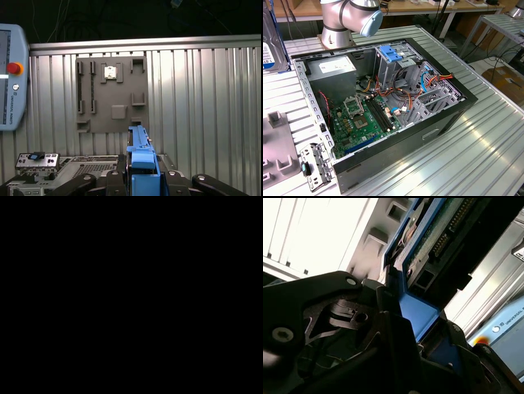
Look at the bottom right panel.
What depth would a depth sensor at the camera report for the disk at x=456, y=216?
a) 4.1 centimetres b) 6.9 centimetres c) 11.7 centimetres d) 2.5 centimetres
=> c
Tell me which of the surface at x=507, y=235 and the surface at x=380, y=300 is more distant from the lens.
a) the surface at x=380, y=300 b) the surface at x=507, y=235
=> b
Where along the depth axis is the surface at x=499, y=244, counting from the camera?
a) 28.2 centimetres b) 46.3 centimetres c) 17.2 centimetres
=> b
